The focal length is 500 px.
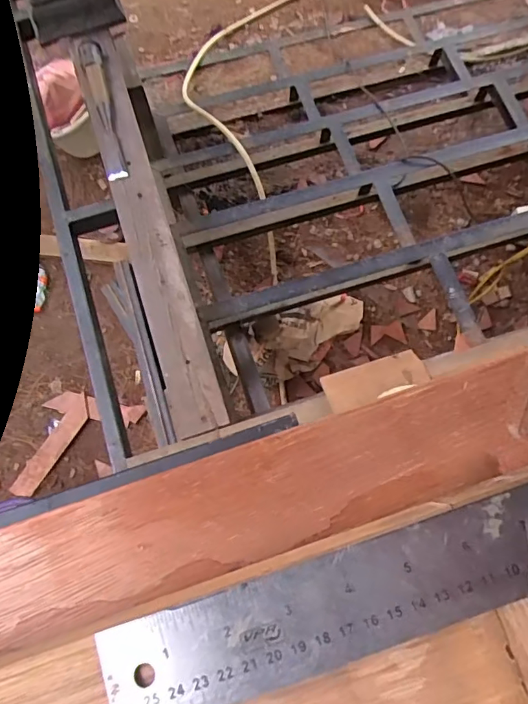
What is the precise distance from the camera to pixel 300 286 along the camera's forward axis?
108.8cm

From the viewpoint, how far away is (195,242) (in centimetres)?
137.1

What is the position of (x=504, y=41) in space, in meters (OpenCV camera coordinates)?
(0.888, -1.149, 1.841)

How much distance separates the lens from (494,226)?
1.164 metres

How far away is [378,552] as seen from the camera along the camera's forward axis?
0.665 feet

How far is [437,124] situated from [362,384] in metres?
1.281

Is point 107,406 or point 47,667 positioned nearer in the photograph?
point 47,667

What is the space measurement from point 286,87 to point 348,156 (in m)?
0.332

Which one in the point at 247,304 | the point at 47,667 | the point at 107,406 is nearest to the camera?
the point at 47,667

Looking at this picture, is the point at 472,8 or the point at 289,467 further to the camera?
the point at 472,8

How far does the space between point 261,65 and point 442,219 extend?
86.6cm

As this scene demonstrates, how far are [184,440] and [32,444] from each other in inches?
33.63

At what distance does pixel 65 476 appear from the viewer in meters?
1.469

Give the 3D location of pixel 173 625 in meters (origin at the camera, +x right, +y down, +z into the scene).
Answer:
(-0.036, 0.109, 0.198)

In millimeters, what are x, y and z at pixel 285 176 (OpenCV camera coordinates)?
(75, -605, 1723)

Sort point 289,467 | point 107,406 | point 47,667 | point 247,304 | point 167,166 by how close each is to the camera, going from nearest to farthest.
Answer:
point 47,667, point 289,467, point 107,406, point 247,304, point 167,166

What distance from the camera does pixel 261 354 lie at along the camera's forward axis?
4.727 feet

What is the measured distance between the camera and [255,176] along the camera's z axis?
151.9cm

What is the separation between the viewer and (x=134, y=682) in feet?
0.637

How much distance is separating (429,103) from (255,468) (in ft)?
5.464

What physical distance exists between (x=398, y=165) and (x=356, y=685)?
1308mm

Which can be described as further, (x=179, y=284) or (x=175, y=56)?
(x=175, y=56)

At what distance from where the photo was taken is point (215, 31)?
193.2 cm
